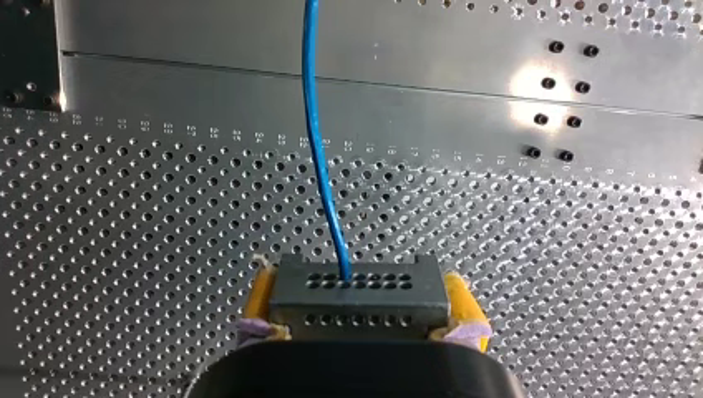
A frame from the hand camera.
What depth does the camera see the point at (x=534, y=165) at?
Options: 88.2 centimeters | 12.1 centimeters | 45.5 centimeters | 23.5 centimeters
45.5 centimeters
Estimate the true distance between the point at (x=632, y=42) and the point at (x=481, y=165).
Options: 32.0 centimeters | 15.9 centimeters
15.9 centimeters
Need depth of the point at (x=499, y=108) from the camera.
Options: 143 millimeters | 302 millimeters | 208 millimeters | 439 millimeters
439 millimeters
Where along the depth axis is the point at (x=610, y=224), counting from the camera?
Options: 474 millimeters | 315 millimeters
474 millimeters
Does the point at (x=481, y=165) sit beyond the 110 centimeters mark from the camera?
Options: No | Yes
No
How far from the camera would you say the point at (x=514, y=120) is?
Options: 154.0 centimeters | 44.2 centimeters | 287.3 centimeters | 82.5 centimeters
44.2 centimeters
